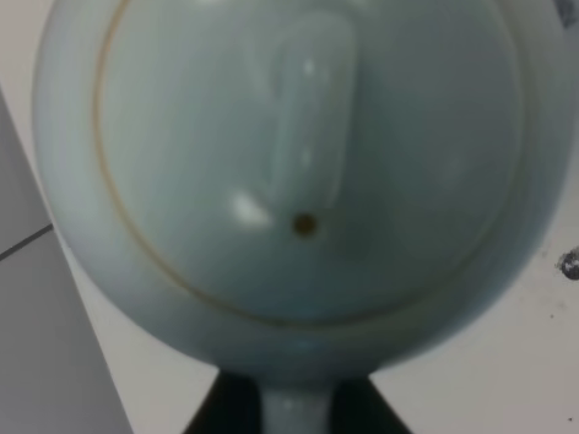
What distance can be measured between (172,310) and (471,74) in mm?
48

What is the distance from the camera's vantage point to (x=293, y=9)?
0.289 ft

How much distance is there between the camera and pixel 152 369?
1.030 ft

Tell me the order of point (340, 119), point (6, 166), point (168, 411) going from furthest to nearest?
point (6, 166) > point (168, 411) > point (340, 119)

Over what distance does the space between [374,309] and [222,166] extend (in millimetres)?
27

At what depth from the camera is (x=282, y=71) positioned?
0.087m

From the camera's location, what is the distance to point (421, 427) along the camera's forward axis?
0.864ft

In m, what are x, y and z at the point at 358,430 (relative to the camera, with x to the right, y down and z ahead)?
(0.009, 0.028, 0.098)

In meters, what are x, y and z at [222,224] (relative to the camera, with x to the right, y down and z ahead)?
(-0.008, 0.001, 0.091)

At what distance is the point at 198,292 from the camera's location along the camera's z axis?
0.094 meters

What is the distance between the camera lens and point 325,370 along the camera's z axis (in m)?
0.099

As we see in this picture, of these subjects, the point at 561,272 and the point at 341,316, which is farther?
the point at 561,272

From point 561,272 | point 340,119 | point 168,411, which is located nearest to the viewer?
point 340,119

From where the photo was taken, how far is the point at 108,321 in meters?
0.313

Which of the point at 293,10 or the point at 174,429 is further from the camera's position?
the point at 174,429

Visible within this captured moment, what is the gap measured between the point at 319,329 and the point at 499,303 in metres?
0.142

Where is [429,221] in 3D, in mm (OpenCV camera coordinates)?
(18, 1, 94)

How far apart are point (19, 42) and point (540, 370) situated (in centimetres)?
20.2

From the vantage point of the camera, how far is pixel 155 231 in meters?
0.093

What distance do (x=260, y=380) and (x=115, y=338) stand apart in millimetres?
229

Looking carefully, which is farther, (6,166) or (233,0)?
(6,166)

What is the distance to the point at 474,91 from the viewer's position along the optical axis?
0.093 m
